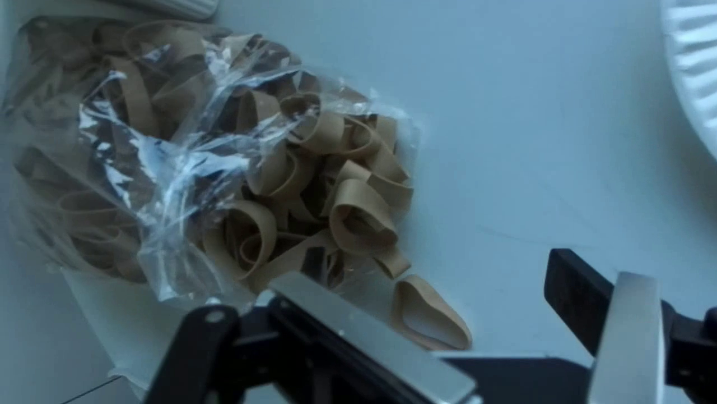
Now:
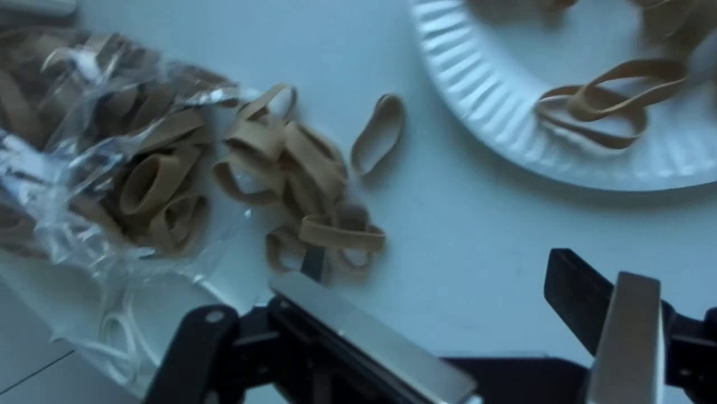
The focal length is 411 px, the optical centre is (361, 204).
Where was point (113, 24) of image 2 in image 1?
[247, 30]
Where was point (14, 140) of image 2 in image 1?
[132, 134]
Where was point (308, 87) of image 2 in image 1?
[476, 111]
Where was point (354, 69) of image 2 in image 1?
[546, 93]
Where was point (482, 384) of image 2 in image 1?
on the gripper
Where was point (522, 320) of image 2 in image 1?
out of view
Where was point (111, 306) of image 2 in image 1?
hidden
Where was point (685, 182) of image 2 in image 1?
out of view
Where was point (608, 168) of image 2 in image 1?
out of view
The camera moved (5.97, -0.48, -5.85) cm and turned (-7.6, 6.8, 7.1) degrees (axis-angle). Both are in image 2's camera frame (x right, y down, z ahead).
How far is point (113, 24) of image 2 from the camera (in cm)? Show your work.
In image 1: (247, 30)
Lens distortion: small
Corrected for the turn = (247, 30) rotated by (7.6, -6.8, -7.1) degrees = (155, -28)
Parallax in y = -28 - 24 = -52 px
Pixels from centre = -28 - 204 = -232 px
Depth = (focal length × move down - pixels from centre × move ahead) / parallax = (411 × (-0.48) - (-232) × (-5.85)) / (-52) = (-197.28 - 1357.2) / (-52) = -1554.48 / (-52) = 29.9 cm
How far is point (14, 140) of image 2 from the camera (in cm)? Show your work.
In image 1: (132, 134)
Lens distortion: small
Corrected for the turn = (132, 134) rotated by (7.6, -6.8, -7.1) degrees = (44, 104)
Parallax in y = 104 - 140 = -36 px
Pixels from centre = 104 - 204 = -100 px
Depth = (focal length × move down - pixels from centre × move ahead) / parallax = (411 × (-0.48) - (-100) × (-5.85)) / (-36) = (-197.28 - 585) / (-36) = -782.28 / (-36) = 21.7 cm
